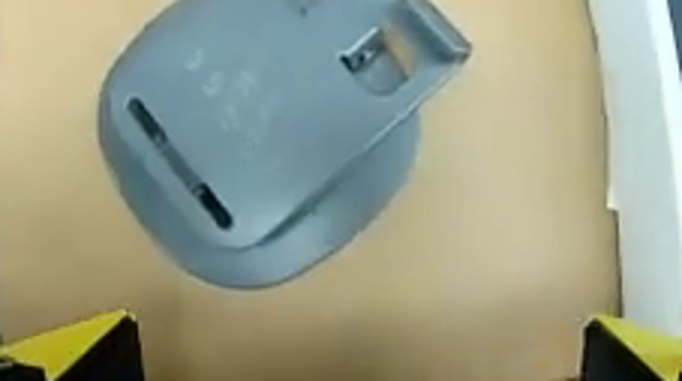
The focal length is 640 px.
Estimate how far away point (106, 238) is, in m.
0.166
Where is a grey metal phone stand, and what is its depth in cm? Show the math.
Location: (262, 106)
Edges: (178, 4), (379, 211)
Size in pixels = sqrt((379 - 178)**2 + (211 - 4)**2) = 289 px
Actual size ~ 7.5 cm
Depth = focal length * actual size / size in pixels = 640 * 7.5 / 289 = 16.6 cm
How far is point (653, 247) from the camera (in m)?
0.137
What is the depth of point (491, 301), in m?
0.161
